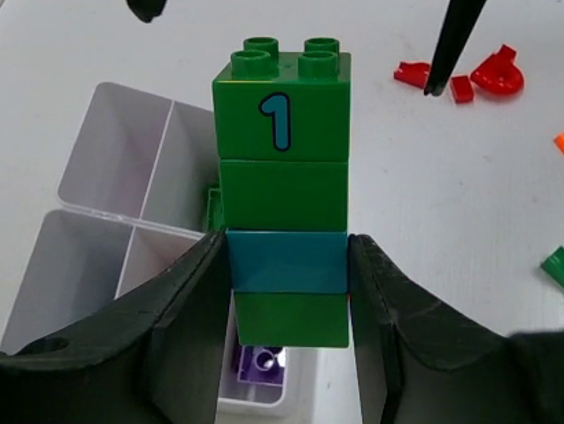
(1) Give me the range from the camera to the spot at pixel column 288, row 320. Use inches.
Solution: 5.9
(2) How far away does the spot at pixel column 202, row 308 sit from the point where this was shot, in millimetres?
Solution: 110
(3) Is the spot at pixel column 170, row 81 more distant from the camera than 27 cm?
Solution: Yes
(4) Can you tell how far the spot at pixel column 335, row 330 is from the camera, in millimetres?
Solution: 150
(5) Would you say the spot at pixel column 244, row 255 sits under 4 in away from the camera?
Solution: No
